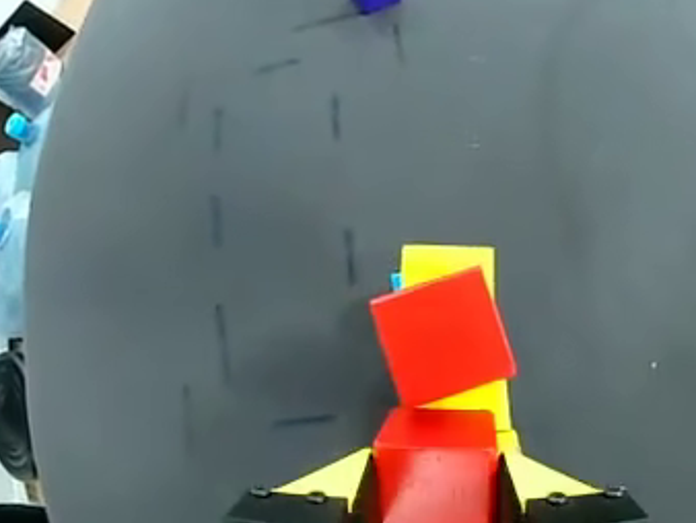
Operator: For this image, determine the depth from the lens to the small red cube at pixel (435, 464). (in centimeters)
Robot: 9.5 cm
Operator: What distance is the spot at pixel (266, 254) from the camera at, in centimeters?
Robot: 25.3 cm
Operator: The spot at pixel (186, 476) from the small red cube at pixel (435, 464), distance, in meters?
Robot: 0.207 m
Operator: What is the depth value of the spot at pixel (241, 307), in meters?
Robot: 0.250 m
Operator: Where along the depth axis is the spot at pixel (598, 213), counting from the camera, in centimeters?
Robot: 21.4 cm
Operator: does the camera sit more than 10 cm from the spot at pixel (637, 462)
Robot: Yes
